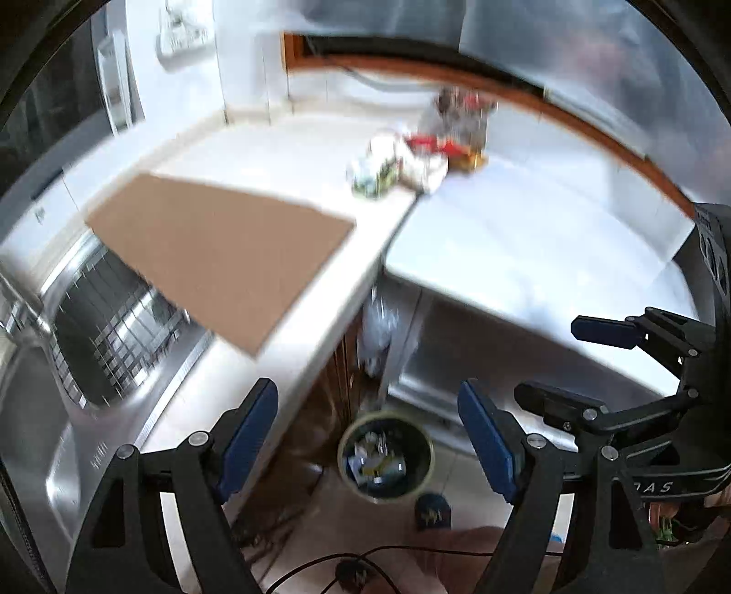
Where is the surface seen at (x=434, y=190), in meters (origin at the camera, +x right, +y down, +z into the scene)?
(0.093, -0.157, 0.339)

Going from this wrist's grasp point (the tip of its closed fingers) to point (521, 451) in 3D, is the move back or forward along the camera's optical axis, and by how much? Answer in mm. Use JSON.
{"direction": "back", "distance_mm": 64}

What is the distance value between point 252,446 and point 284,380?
0.109 metres

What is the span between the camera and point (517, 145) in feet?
1.328

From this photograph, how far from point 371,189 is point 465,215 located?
11.7 centimetres

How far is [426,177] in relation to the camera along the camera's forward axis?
30.7 centimetres

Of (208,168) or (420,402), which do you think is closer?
(208,168)

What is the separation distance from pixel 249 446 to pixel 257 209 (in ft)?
0.893

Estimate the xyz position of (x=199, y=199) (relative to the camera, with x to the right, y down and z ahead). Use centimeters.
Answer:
(-22.1, -14.8, 31.0)

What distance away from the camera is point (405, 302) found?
328 mm

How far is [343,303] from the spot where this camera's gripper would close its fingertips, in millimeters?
110

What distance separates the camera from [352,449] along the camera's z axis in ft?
2.480

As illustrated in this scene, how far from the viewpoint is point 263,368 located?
196 mm

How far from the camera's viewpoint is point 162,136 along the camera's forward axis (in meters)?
0.405

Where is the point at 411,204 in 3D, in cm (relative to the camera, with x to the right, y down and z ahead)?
(5.7, -12.5, 31.8)

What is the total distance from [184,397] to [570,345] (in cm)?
34.2

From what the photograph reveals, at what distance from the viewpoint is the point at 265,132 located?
467 millimetres

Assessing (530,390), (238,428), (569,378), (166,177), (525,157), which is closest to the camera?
(238,428)

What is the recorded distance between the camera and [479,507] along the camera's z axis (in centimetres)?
70.3

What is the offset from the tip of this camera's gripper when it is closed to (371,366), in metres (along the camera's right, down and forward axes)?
(0.014, 0.077, 0.416)

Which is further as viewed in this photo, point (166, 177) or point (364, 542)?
point (364, 542)

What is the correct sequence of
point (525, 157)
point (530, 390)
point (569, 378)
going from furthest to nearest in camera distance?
1. point (525, 157)
2. point (569, 378)
3. point (530, 390)

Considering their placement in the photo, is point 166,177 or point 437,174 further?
point 166,177

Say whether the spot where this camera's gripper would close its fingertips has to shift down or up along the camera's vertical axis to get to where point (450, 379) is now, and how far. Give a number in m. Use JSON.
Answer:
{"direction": "down", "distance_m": 0.083}

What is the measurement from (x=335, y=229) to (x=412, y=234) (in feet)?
0.266

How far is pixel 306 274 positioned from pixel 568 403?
0.210 m

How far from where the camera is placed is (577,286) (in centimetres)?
25.9
